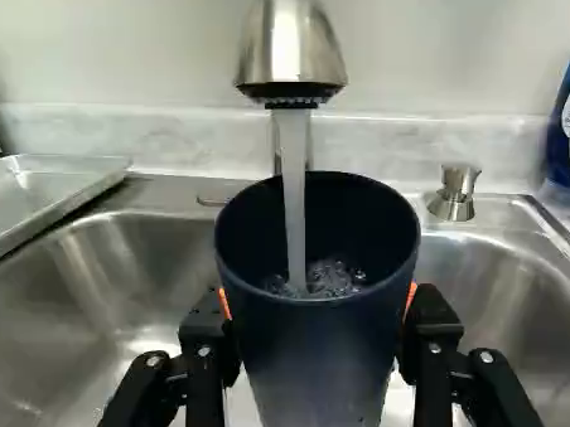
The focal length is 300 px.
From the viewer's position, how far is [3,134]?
21.30 inches

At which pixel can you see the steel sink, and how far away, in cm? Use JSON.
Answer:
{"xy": [109, 315], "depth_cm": 42.4}

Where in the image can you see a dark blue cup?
[315, 379]

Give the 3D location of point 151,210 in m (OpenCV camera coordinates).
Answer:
(-0.166, -0.002, 0.399)

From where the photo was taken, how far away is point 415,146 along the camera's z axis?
40.0cm

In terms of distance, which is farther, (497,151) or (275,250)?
(497,151)

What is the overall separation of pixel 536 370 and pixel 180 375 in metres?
0.313

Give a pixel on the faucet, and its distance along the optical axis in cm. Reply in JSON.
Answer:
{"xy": [291, 40], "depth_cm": 12.5}

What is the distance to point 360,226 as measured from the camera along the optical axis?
0.148 meters

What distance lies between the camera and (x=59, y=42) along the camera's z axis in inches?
18.45

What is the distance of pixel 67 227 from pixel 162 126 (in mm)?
190

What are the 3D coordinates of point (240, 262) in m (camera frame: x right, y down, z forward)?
(-0.019, 0.022, 0.134)

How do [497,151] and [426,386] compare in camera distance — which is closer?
[426,386]

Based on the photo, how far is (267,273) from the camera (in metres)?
0.153

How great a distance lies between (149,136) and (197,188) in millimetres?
127

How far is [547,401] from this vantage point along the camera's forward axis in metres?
0.233

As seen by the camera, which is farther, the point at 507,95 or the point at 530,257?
the point at 507,95

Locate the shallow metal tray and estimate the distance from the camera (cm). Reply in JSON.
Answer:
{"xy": [3, 216], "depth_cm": 40.4}

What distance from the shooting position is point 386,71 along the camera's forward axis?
38.7cm

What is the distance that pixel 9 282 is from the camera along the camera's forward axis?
1.058 feet

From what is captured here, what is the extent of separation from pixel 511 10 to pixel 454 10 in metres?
0.064
